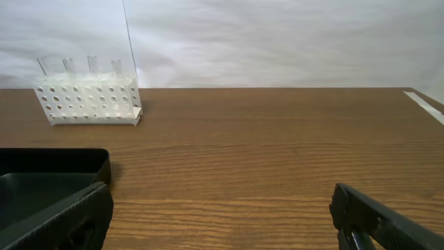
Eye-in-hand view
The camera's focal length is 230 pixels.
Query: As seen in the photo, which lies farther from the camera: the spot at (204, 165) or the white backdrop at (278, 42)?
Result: The white backdrop at (278, 42) is the farther one.
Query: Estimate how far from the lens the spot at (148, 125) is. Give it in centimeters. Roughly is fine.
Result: The camera is 47 centimeters from the spot at (148, 125).
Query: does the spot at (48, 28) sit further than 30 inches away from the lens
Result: No
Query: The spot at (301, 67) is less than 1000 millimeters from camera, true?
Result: Yes
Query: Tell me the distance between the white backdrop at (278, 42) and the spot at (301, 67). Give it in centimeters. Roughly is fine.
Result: My estimate is 10 centimeters.
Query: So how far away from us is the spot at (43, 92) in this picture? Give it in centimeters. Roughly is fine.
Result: The depth is 44 centimeters.
